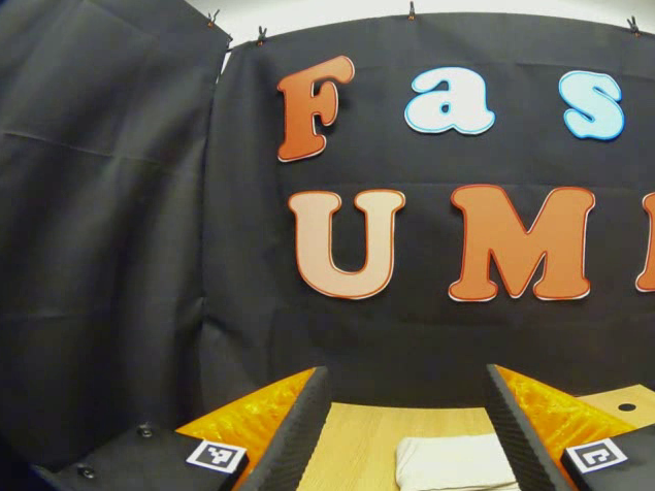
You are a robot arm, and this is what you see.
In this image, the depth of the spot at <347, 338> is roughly 51.2 cm.
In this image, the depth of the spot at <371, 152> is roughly 48.3 cm.
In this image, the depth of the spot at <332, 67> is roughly 50.6 cm.
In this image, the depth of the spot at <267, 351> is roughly 57.9 cm.
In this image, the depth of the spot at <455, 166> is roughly 43.7 cm.
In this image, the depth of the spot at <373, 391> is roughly 50.0 cm.
